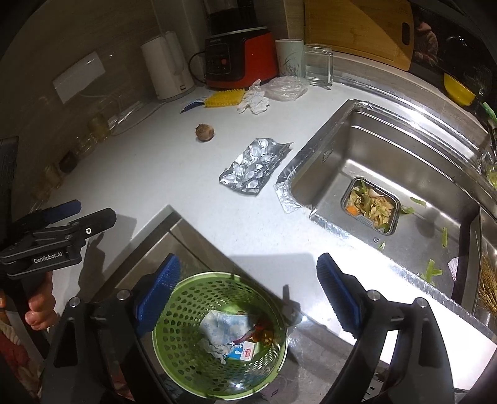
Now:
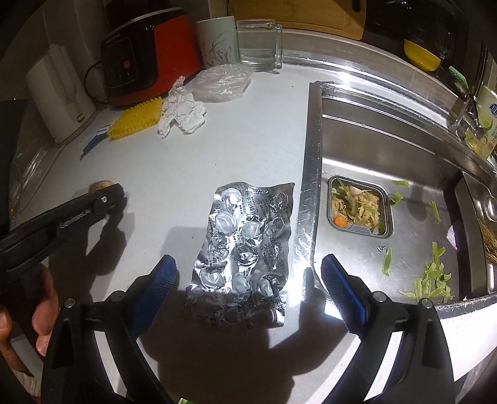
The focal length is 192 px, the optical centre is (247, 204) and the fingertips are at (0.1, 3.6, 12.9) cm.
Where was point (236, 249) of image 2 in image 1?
[255, 163]
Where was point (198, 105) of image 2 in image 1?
[265, 99]
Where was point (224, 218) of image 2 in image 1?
[255, 149]
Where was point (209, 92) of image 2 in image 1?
[274, 93]
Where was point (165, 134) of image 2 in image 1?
[241, 111]
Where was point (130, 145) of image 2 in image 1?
[219, 112]
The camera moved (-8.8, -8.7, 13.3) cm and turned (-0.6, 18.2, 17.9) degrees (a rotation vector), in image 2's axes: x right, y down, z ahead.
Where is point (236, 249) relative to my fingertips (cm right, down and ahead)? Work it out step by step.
Match in image 1: (255, 163)
Lens distortion: small
Without the rotation = (255, 163) rotated by (0.6, -18.2, -17.9) degrees = (179, 168)
Shift in y = 168 - 249 = -81 px
Pixels from centre = 168 - 204 = -36 px
Depth = (focal length * move down - pixels from centre * move ahead) / shift = (192 * (-8.7) - (-36) * 13.3) / (-81) = (-1670.4 - (-478.8)) / (-81) = -1191.6 / (-81) = 14.7 cm
Right of the camera = (x - centre x) * depth / focal length = (236 - 247) * 14.7 / 192 = -0.8 cm
Down from the camera = (y - centre y) * depth / focal length = (249 - 204) * 14.7 / 192 = 3.4 cm
Offset = (right, down, depth) - fingertips = (-0.8, 3.4, 14.7) - (0.1, 3.6, 12.9) = (-0.9, -0.2, 1.8) cm
Between the fingers? no
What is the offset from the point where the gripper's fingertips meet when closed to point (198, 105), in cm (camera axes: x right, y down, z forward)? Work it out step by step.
Match in image 1: (265, 99)
Lens distortion: too large to triangulate
Depth by eye ~ 24.1 cm
Right of the camera ~ -7.0 cm
Down from the camera ~ -14.2 cm
Offset = (right, down, depth) - fingertips = (-7.0, -14.2, 24.1) - (0.1, 3.6, 12.9) = (-7.1, -17.8, 11.2) cm
Between the fingers? no
